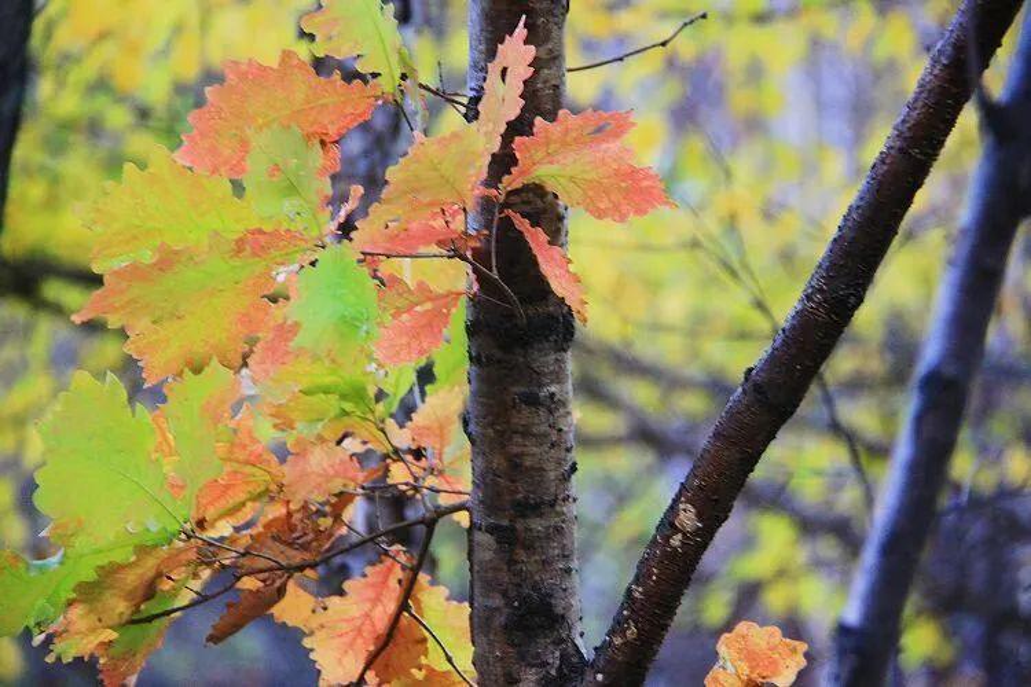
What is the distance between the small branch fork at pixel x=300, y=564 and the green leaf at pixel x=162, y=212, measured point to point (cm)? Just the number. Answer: 23
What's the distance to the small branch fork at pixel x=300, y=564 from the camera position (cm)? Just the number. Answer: 91
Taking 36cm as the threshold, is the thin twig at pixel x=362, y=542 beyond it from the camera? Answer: Yes.
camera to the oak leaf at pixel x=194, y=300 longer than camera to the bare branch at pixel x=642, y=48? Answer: No.
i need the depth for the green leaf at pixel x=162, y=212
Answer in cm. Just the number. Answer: 84
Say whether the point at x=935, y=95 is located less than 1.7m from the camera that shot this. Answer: Yes.
